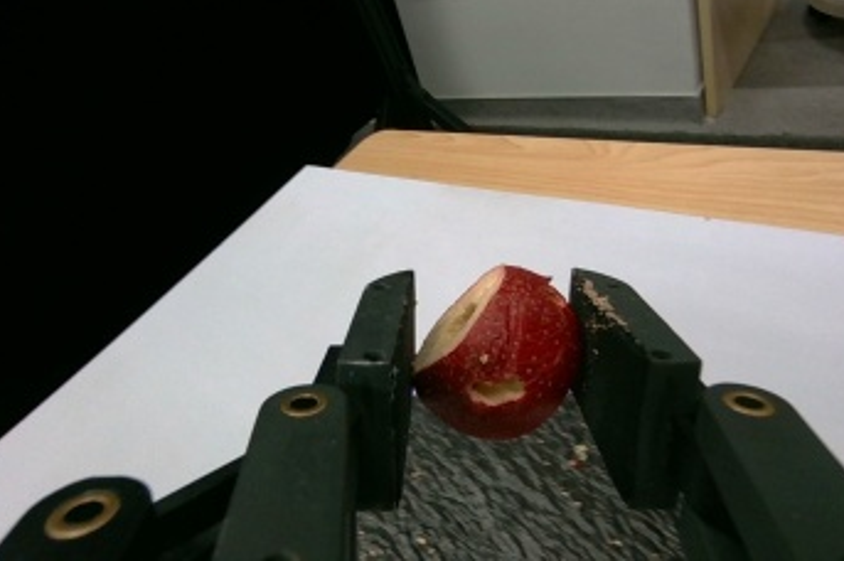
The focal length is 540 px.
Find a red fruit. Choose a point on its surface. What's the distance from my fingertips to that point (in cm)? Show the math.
Where the fingertips would meet: pixel (489, 296), depth ≈ 11.2 cm
Red fruit: pixel (500, 353), depth ≈ 8.5 cm
Ahead = object depth − fingertip depth = 8.5 − 11.2 = -2.7 cm
Right of the fingertips ≈ 0.0 cm
Down from the fingertips ≈ 0.7 cm
Straight-line distance = √(ahead² + right² + down²) = √((-2.7)² + 0.0² + 0.7²) = 2.8 cm
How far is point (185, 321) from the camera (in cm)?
44.3
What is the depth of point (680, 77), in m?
1.322
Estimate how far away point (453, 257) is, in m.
0.373
